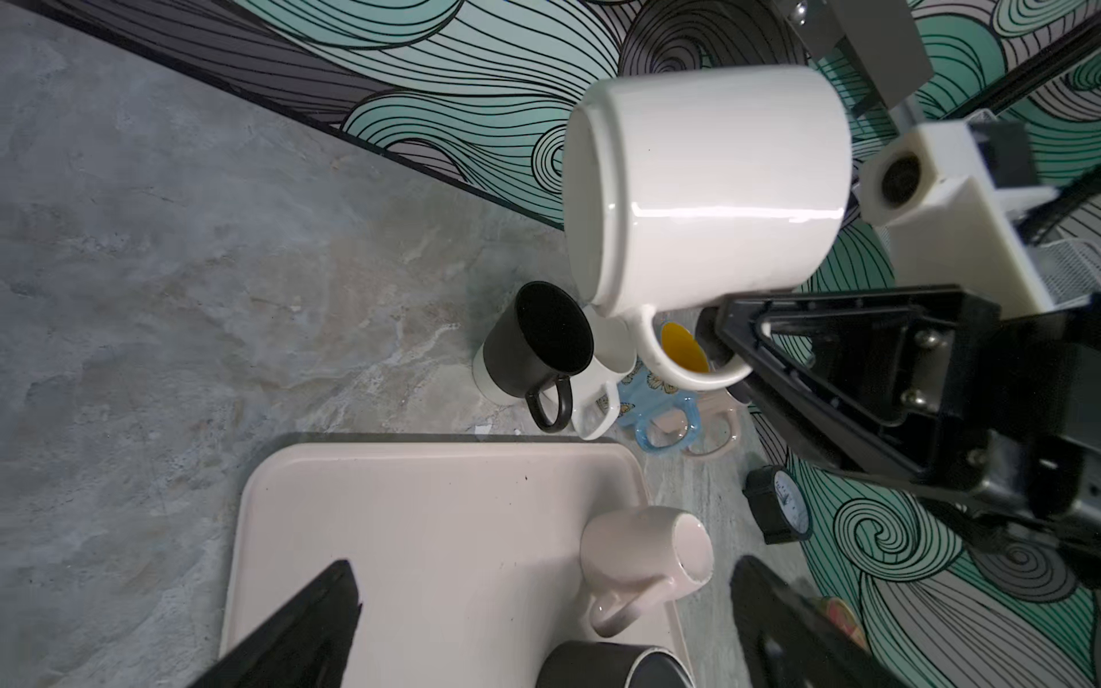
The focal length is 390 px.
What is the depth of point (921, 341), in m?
0.136
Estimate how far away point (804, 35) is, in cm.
31.1
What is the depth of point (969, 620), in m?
0.528
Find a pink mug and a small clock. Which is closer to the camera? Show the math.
Pink mug: pixel (647, 554), depth ≈ 32.3 cm
Small clock: pixel (776, 506), depth ≈ 56.4 cm
Compare the depths: 32.3 < 56.4
Closer to the camera: pink mug
